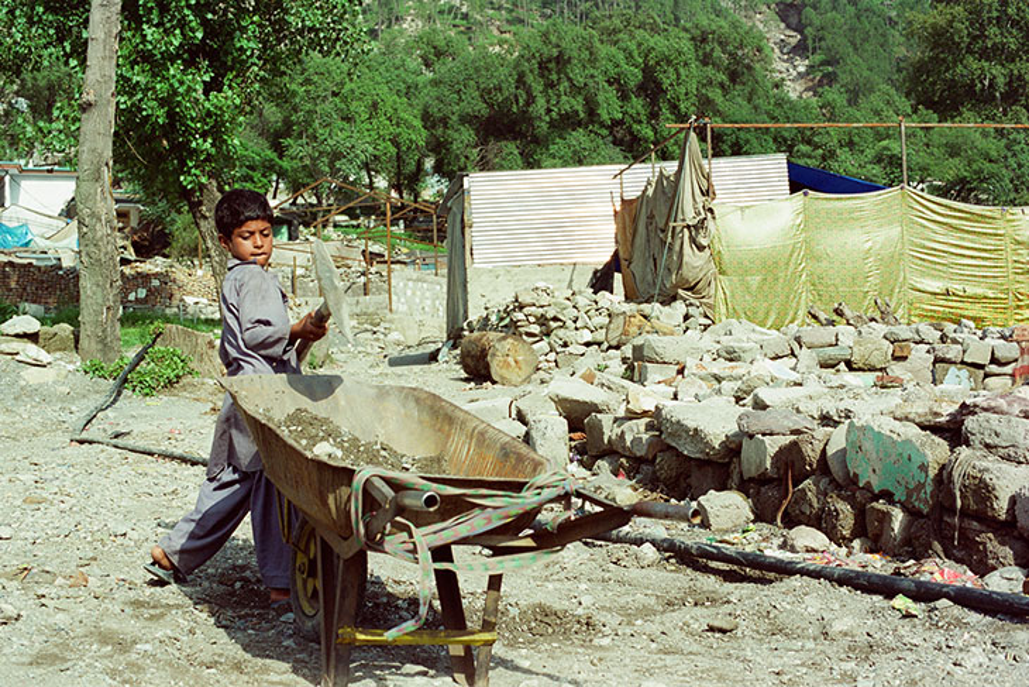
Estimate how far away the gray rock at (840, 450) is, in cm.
545.7
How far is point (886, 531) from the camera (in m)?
5.066
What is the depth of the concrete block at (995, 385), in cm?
1078.1
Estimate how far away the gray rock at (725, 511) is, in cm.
599.2
